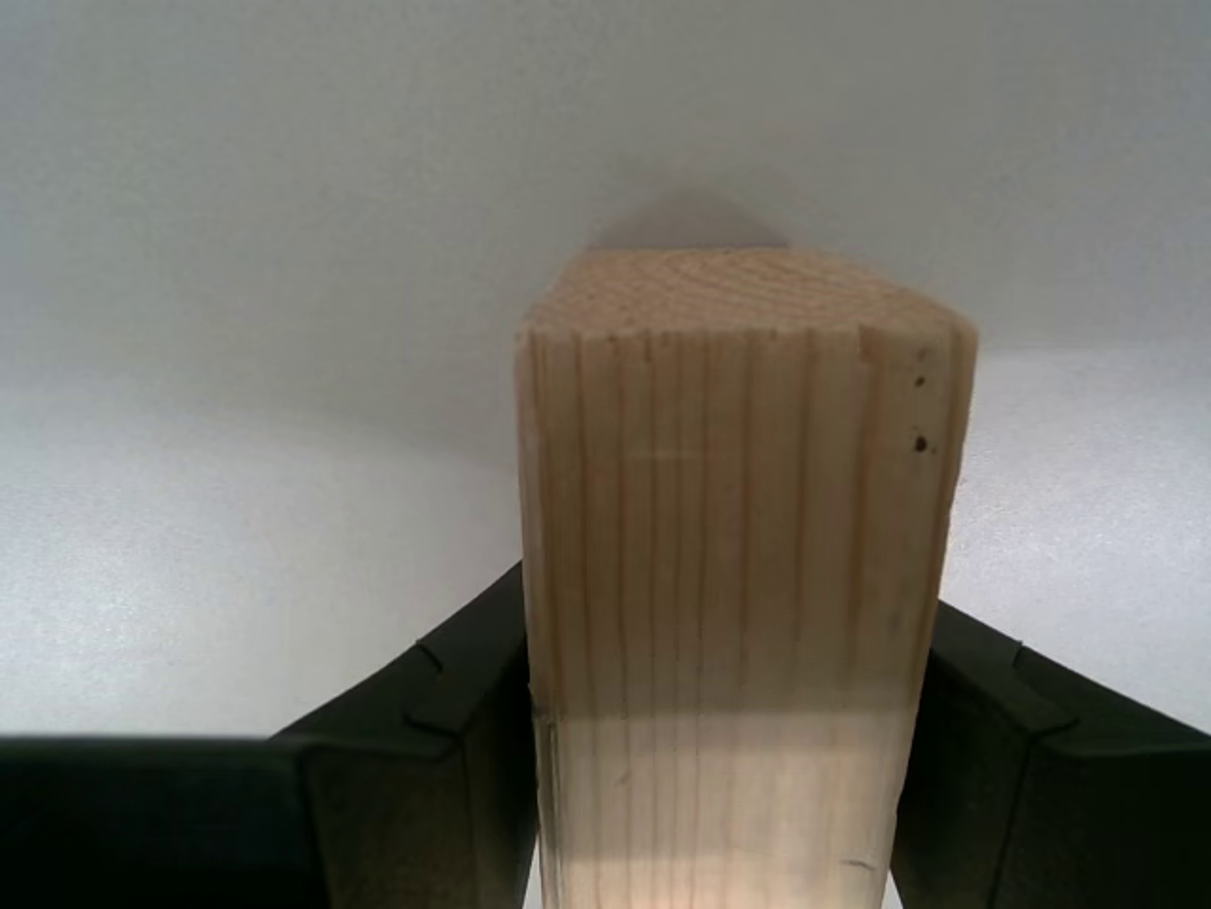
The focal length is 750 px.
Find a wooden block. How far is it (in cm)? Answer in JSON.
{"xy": [742, 417], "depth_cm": 5.6}
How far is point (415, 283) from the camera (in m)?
0.109
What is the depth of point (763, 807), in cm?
7.1
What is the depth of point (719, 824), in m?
0.072
